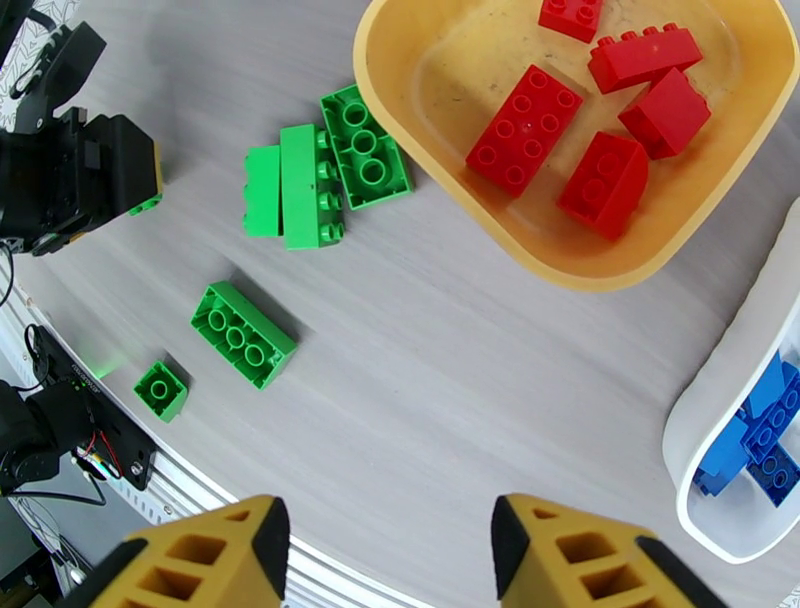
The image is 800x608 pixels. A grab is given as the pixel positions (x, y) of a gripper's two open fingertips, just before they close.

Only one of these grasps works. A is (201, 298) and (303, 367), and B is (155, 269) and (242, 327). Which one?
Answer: A

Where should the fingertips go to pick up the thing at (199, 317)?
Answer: [[225, 377], [276, 277]]

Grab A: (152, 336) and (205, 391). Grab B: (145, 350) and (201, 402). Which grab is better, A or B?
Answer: B

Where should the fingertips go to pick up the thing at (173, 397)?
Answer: [[147, 351], [188, 427]]

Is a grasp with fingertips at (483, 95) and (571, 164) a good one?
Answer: Yes

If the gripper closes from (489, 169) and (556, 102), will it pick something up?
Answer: No

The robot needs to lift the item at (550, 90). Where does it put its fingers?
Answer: [[480, 106], [566, 165]]

